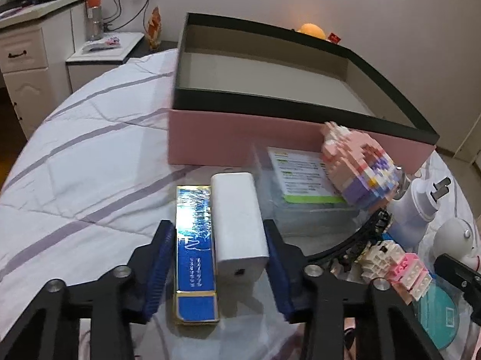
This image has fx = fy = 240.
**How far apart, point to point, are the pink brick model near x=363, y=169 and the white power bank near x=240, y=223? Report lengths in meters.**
0.074 m

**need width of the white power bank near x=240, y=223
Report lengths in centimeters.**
2.3 cm

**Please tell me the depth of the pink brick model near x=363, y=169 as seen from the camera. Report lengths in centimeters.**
11.2 cm

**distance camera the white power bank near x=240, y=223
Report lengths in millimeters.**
106 mm

